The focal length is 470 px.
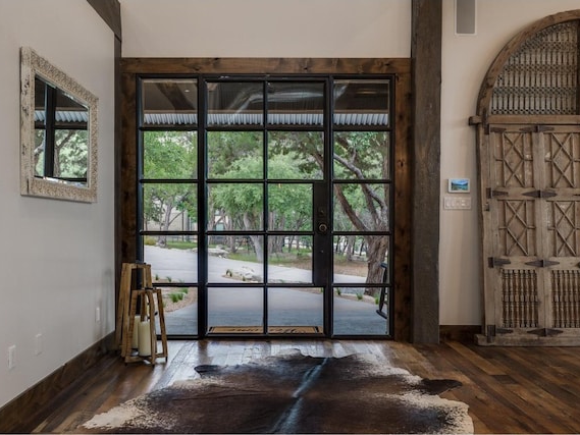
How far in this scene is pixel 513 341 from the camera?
3902mm

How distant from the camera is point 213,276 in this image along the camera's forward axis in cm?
408

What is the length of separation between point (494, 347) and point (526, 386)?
0.92m

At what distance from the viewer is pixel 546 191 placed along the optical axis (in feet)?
13.0

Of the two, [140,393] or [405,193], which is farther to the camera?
[405,193]

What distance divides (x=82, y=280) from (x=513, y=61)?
386cm

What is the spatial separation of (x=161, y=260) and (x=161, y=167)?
81 centimetres

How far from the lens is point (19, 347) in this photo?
7.86 ft

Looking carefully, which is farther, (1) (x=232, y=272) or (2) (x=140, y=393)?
(1) (x=232, y=272)

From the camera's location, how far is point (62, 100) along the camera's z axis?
9.36 ft

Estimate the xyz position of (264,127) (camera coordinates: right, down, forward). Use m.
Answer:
(-0.22, -0.77, 4.03)

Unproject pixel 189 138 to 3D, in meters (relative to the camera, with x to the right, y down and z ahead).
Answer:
(-0.88, -0.69, 4.05)

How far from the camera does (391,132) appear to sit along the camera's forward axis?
4.08 meters

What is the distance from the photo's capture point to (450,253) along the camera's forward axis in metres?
4.07

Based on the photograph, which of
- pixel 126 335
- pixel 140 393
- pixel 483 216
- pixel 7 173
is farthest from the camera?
pixel 483 216

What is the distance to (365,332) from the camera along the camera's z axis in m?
4.11

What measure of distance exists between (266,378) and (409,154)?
87.7 inches

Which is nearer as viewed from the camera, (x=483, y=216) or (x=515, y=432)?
(x=515, y=432)

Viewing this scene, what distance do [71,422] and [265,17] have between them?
10.9 feet

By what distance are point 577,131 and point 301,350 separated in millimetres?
2961

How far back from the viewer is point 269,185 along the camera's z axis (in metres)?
4.08

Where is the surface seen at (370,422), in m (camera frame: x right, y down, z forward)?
(0.41, 1.04, 2.39)

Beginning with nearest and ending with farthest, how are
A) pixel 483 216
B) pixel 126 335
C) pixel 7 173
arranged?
1. pixel 7 173
2. pixel 126 335
3. pixel 483 216
